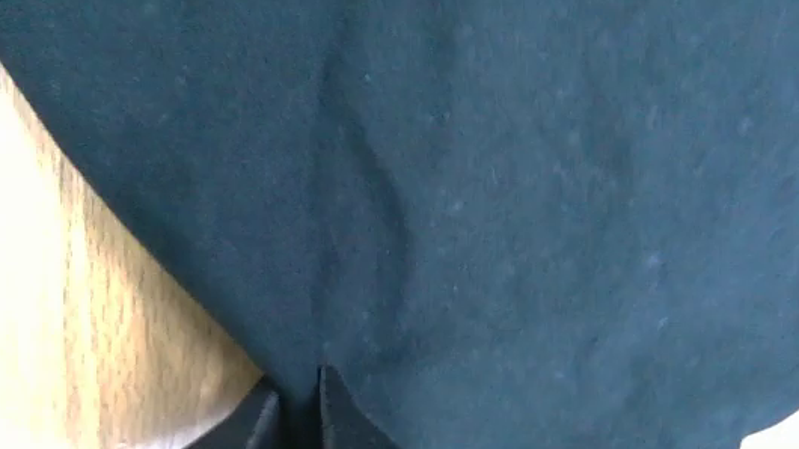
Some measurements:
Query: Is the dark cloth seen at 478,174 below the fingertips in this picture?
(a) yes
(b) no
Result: (b) no
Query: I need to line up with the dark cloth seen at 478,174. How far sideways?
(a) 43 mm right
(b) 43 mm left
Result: (a) 43 mm right
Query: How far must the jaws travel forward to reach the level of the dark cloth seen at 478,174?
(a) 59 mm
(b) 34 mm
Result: (b) 34 mm
